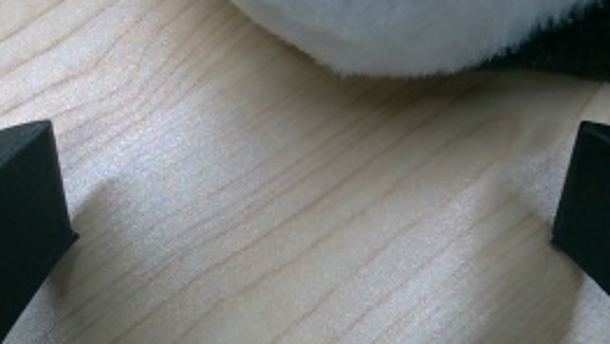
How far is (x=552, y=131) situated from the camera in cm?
10.7

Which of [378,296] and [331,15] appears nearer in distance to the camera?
[331,15]

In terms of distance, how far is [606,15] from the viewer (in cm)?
6.2

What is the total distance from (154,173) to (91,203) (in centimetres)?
1.3

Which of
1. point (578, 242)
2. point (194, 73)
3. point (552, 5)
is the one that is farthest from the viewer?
point (194, 73)

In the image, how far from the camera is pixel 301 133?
10.4 centimetres

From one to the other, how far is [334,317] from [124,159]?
2.00 inches

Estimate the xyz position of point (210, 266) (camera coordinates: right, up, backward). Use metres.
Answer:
(-0.018, -0.017, -0.093)

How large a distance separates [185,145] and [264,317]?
3.7cm

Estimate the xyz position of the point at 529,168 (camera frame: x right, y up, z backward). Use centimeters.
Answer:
(4.5, 0.1, -10.4)

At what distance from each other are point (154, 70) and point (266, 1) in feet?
0.131

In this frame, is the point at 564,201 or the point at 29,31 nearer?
the point at 564,201

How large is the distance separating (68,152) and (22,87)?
19mm

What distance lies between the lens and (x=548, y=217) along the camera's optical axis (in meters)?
0.100

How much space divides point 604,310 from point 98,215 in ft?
0.313

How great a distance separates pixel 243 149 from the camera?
0.102 m

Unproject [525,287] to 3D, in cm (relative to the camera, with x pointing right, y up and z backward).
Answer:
(4.0, -2.1, -9.6)

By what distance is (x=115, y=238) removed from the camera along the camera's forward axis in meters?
0.094

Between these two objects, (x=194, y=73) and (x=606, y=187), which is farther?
(x=194, y=73)

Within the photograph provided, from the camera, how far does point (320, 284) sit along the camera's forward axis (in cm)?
9.4

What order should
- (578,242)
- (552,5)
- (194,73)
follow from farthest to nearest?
(194,73), (578,242), (552,5)

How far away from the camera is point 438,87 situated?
0.358 ft

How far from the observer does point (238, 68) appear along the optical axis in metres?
0.108
